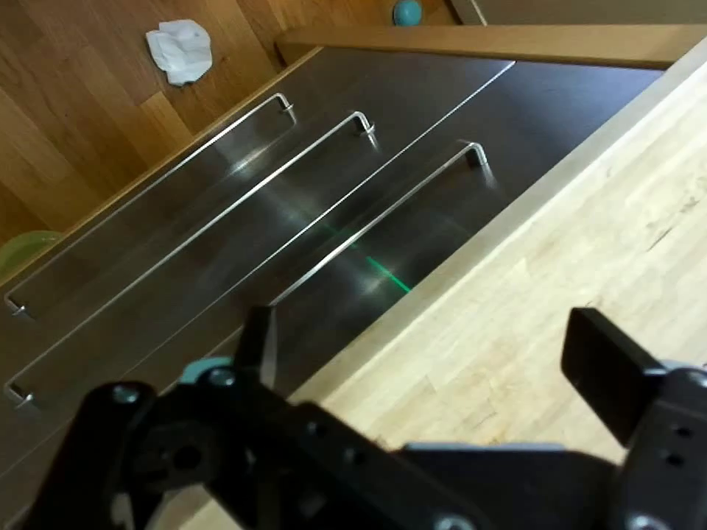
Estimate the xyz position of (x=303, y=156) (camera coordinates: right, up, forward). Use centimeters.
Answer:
(-6.2, 13.2, 65.4)

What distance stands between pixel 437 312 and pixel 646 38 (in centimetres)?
35.5

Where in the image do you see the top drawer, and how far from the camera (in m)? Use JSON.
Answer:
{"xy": [452, 214], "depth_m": 0.453}

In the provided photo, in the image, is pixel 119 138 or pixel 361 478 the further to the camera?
pixel 119 138

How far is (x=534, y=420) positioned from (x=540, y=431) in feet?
0.065

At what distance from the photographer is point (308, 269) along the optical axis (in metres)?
0.476

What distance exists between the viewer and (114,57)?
97.4cm

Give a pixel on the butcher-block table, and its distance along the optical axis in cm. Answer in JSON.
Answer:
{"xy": [540, 294], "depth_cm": 40.7}

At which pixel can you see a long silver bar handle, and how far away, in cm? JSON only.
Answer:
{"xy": [371, 224], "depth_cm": 48.6}

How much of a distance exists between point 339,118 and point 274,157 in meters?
0.096

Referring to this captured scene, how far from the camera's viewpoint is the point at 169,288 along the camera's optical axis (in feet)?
1.840

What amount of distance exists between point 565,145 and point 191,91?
0.833 m

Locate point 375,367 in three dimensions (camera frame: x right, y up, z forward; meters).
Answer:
(0.014, -0.065, 0.343)

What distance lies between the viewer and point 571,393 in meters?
0.482

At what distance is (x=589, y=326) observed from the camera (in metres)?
0.151

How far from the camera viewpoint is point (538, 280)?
39.9 cm

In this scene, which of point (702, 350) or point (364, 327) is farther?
point (702, 350)

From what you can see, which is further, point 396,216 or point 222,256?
point 222,256

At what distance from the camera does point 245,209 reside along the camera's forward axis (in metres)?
0.609

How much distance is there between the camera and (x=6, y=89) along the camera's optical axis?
0.904m
